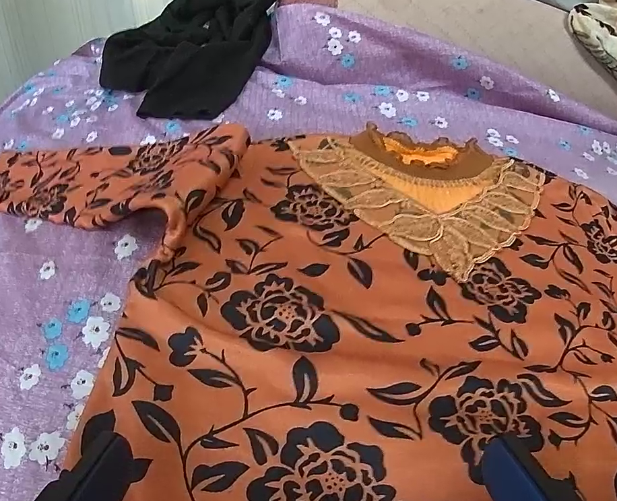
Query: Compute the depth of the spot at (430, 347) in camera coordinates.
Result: 25.9cm.
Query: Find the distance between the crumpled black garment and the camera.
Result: 53.2cm.
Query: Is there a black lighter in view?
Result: No.
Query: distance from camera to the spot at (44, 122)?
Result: 53.0cm.
